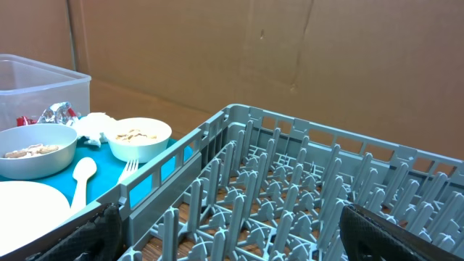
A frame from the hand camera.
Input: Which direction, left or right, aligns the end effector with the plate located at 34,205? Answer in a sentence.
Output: In the photo, the plate located at 34,205 is found to the left of the gripper.
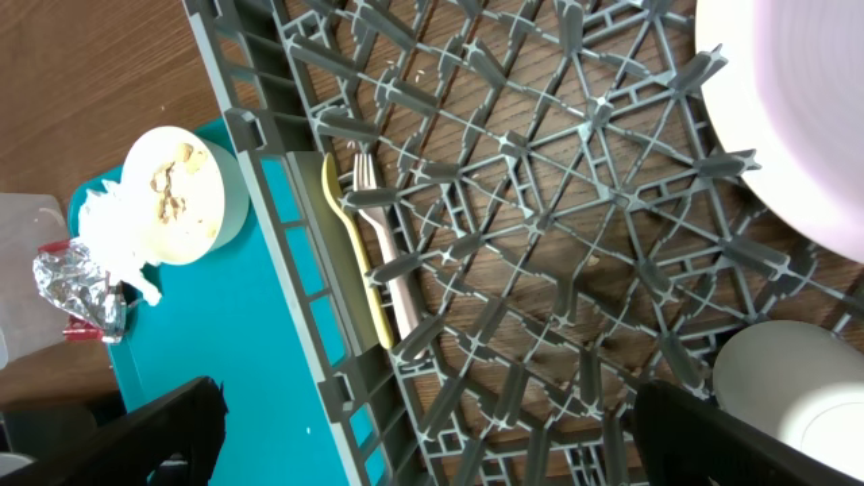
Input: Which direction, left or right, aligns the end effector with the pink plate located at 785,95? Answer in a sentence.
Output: In the photo, the pink plate located at 785,95 is found to the right of the gripper.
